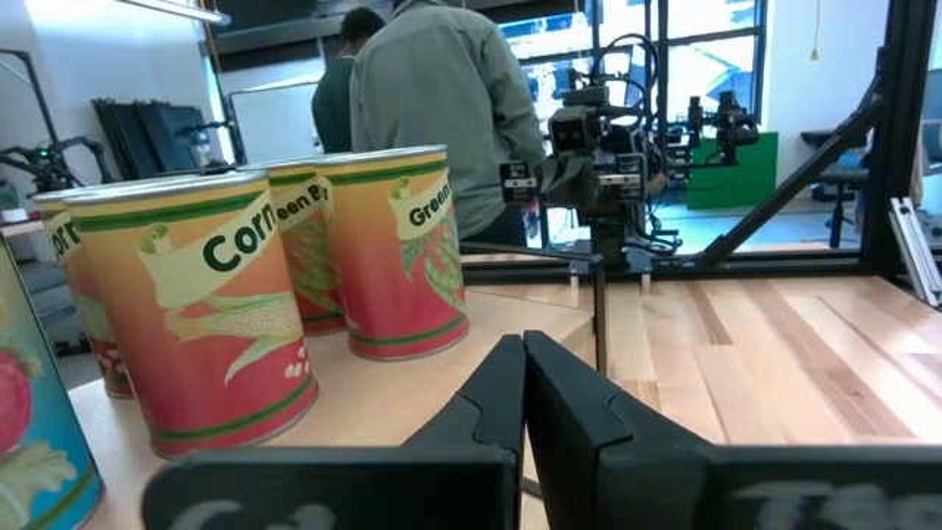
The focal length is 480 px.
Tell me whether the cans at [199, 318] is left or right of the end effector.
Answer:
Left!
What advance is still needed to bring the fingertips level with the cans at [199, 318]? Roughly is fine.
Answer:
Looks like 5 cm.
